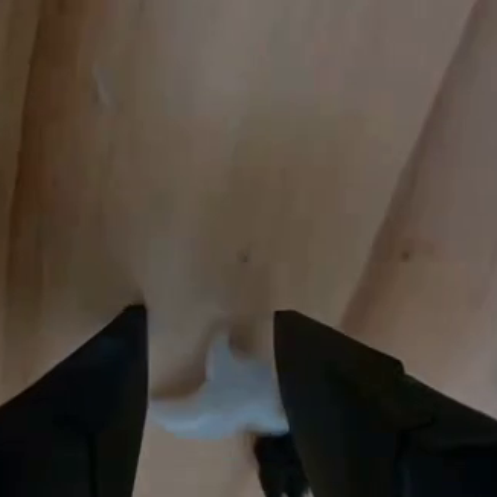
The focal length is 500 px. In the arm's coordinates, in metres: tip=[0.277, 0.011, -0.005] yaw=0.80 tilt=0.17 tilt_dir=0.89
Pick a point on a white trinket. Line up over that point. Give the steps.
White trinket: pixel (211, 400)
Spot straight below the gripper: (218, 325)
Offset right in the picture ≈ -0.002 m
Offset up in the picture ≈ -0.021 m
Picture right, in the arm's axes = (cos(yaw), sin(yaw)) = (cos(0.80), sin(0.80)) = (0.697, 0.717)
Picture up, in the arm's axes = (-sin(yaw), cos(yaw)) = (-0.717, 0.697)
Move = offset right · picture right + offset up · picture up = -0.002 · (0.697, 0.717) + (-0.021) · (-0.717, 0.697) = (0.014, -0.016) m
New position = tip + move = (0.277, 0.011) + (0.014, -0.016) = (0.291, -0.005) m
Length of the move = √(0.014² + (-0.016)²) = 0.021 m
Lined up to begin with (within 0.02 m)? 0.021 ≥ 0.02, so no
